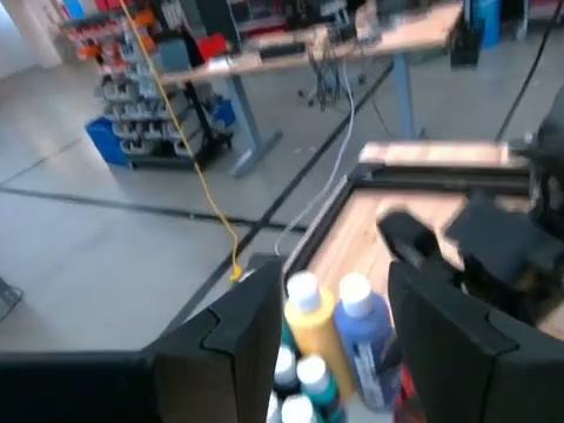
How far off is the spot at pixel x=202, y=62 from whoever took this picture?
Roughly 244.9 cm.
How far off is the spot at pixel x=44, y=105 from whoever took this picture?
Roughly 566.1 cm.
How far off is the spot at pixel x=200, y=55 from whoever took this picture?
Roughly 243.6 cm.
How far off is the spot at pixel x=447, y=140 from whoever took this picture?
Roughly 242.6 cm.
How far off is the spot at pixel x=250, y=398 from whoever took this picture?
Roughly 7.1 cm.
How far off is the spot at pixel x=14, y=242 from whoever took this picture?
Roughly 289.4 cm.
